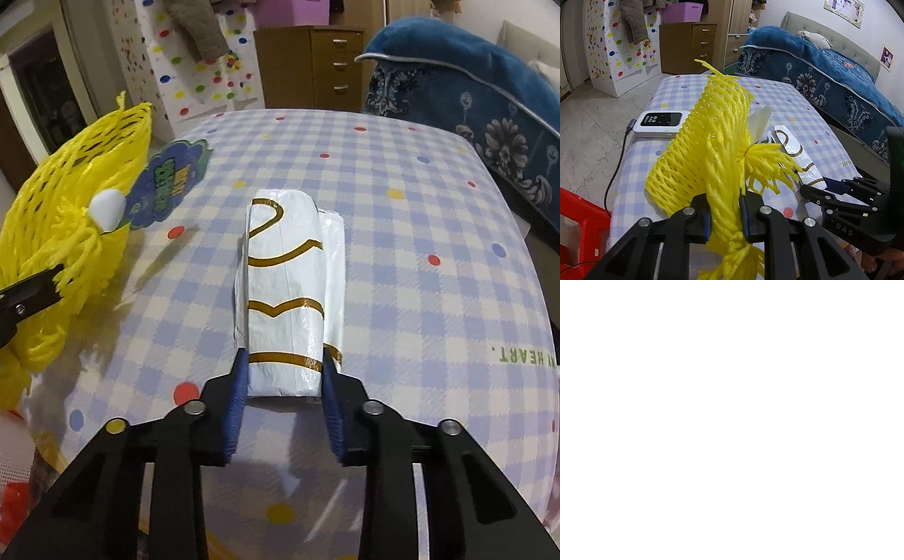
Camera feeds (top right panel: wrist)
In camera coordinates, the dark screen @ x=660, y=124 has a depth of 209 mm.
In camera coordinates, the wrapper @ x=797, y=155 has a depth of 194 mm.
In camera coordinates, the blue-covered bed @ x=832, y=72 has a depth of 436 mm.
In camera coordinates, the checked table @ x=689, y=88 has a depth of 334 mm.
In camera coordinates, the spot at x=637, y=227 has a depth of 53 mm.
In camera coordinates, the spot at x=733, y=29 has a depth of 1307 mm.
